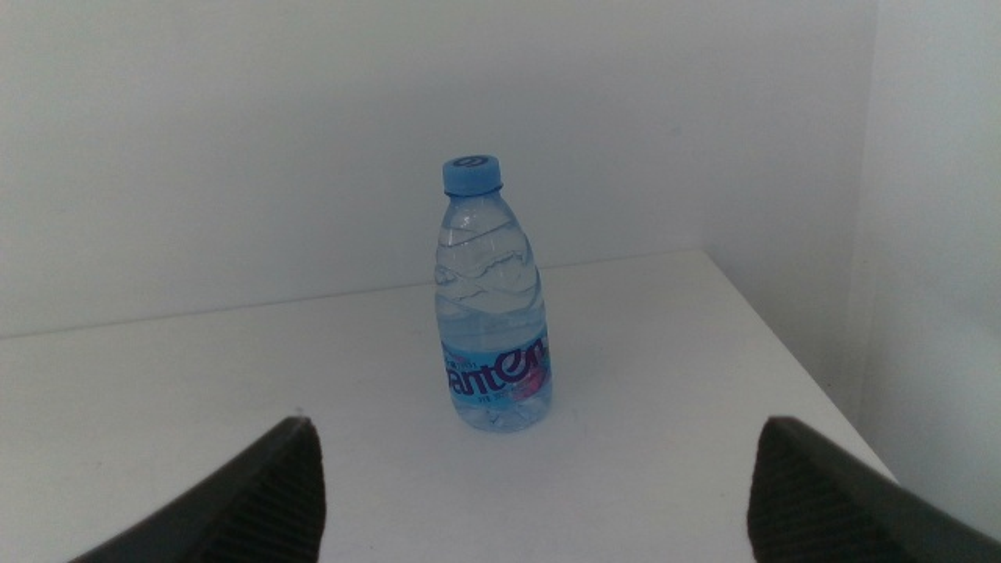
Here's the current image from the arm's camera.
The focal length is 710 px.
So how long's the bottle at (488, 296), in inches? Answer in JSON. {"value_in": 7}
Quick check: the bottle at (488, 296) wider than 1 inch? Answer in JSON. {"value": true}
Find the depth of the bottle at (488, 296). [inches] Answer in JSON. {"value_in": 16}
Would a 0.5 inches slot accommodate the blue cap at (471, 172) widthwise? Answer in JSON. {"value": false}
